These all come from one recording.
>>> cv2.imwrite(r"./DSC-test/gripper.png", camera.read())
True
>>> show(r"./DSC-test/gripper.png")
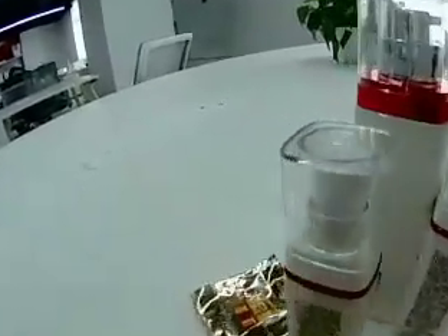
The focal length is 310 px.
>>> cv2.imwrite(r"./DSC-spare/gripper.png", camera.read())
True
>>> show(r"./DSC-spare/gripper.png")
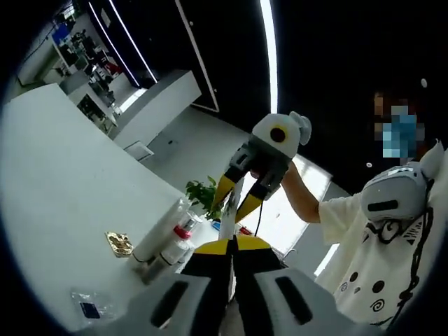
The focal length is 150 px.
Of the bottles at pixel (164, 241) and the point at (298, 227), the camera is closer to the bottles at pixel (164, 241).
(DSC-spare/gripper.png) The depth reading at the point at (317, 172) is 2553mm.
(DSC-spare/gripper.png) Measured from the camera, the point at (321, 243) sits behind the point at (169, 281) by 1888mm.
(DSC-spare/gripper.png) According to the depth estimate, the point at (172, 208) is 209mm from the camera.
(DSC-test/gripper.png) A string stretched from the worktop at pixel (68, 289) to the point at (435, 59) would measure 272mm.
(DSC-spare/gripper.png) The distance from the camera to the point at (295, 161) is 2749mm.
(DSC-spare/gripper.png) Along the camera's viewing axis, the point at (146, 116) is 2454mm out.
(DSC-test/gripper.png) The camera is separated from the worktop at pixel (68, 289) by 208mm.
